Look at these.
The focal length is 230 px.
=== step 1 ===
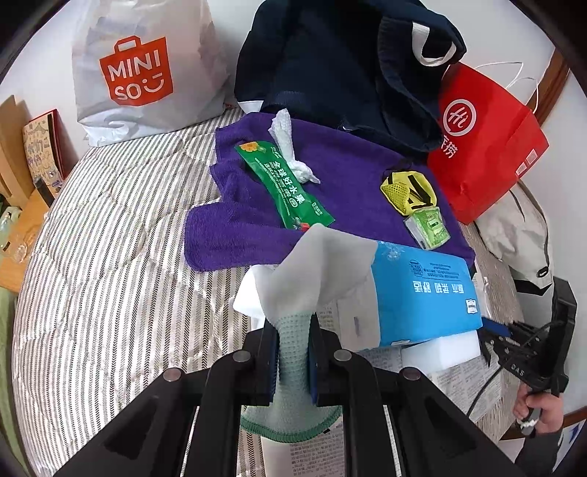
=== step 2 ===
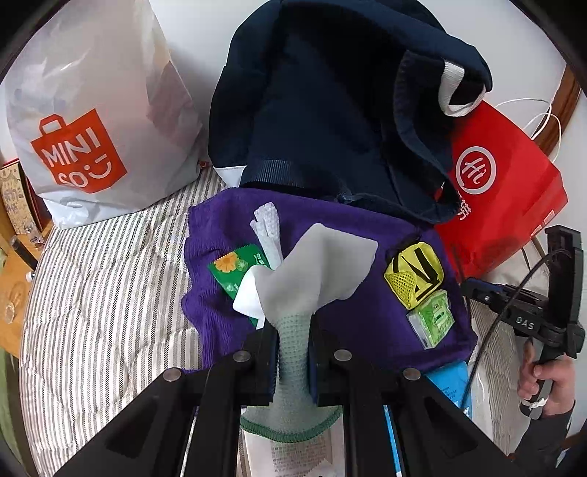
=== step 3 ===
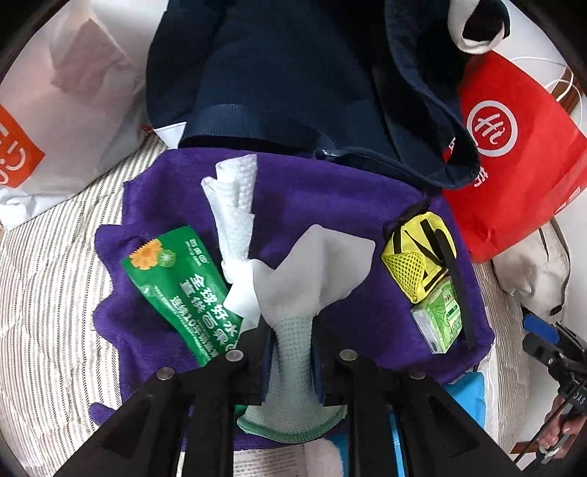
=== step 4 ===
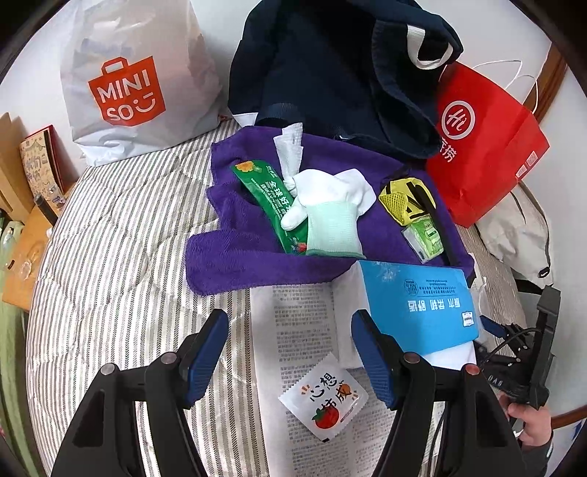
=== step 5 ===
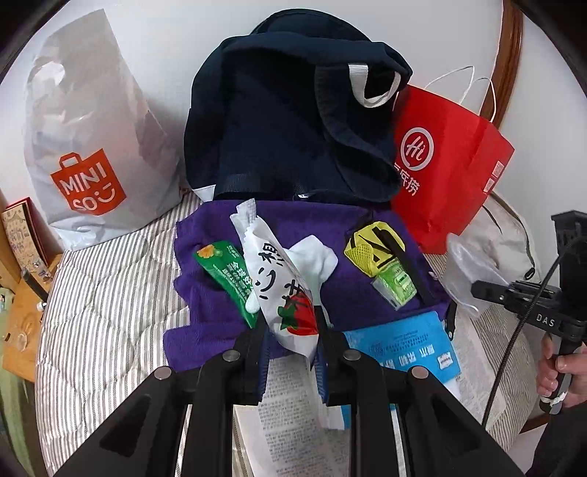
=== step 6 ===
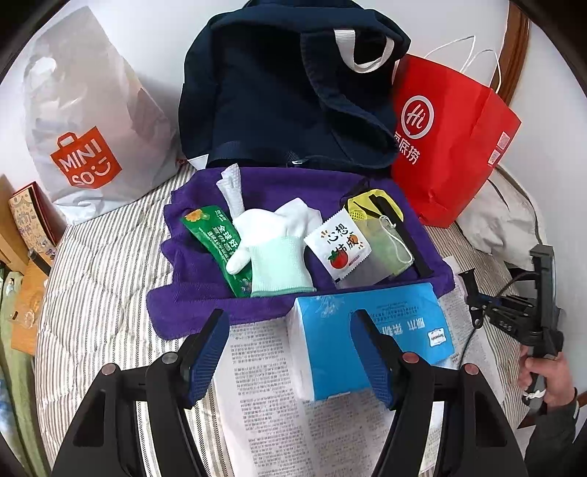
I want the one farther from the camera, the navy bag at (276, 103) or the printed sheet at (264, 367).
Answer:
navy bag
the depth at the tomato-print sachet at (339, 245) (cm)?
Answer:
24.8
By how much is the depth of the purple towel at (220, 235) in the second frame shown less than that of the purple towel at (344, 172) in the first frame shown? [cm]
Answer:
10.3
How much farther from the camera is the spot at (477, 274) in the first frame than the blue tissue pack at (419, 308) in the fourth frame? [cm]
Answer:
12.7
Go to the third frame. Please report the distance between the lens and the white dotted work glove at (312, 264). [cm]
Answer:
10.4
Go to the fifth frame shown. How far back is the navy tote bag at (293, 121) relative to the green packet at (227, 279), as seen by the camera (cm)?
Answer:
9.5
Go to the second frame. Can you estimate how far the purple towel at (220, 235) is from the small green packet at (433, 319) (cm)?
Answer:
25.7
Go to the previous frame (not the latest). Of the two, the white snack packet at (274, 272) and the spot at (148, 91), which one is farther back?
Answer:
spot at (148, 91)
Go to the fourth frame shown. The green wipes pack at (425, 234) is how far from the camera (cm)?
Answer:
25.8
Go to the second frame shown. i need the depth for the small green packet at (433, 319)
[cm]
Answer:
22.5
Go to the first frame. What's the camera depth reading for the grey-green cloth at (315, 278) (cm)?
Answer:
10.5
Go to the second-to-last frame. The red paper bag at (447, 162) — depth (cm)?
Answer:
27.1
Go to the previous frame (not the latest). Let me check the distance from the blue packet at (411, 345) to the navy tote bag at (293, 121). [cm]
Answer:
35.6
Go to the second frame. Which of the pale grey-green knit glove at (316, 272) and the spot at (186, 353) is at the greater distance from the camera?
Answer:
spot at (186, 353)
